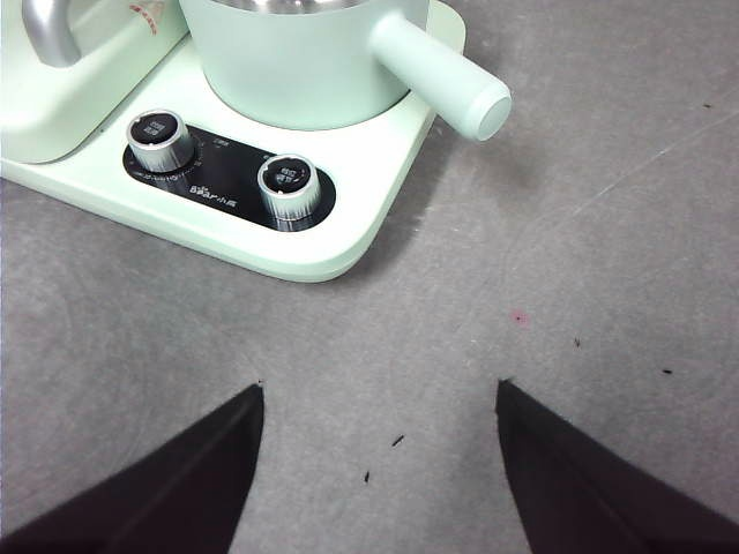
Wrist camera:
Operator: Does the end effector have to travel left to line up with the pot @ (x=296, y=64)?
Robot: yes
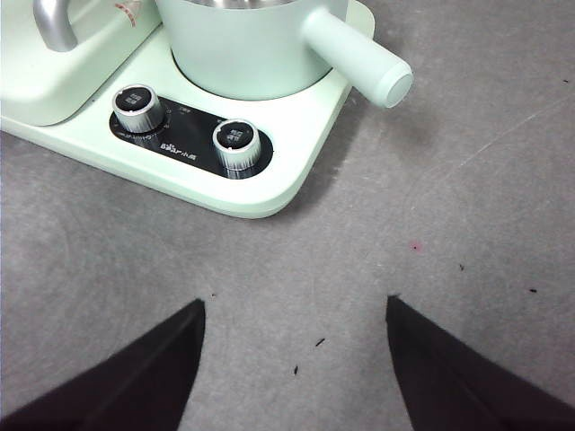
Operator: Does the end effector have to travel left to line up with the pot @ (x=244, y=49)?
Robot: yes
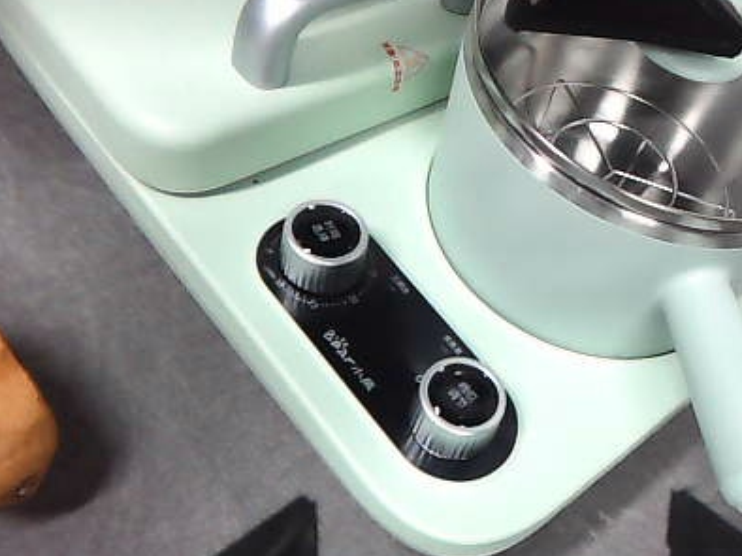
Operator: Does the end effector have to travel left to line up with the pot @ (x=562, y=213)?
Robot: no
